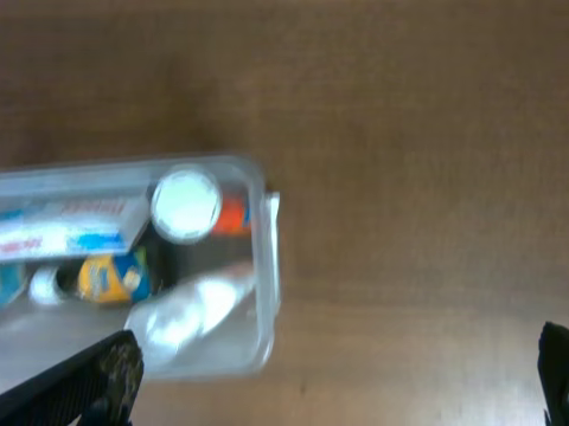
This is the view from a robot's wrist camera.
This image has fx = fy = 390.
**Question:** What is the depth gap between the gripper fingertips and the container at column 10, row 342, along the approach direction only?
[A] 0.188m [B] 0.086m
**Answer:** [A]

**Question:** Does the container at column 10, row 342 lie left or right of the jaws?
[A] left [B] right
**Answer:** [A]

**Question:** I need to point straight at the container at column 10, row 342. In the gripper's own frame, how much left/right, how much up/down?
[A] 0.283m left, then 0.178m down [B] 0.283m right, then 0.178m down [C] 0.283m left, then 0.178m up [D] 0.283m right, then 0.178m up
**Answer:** [A]

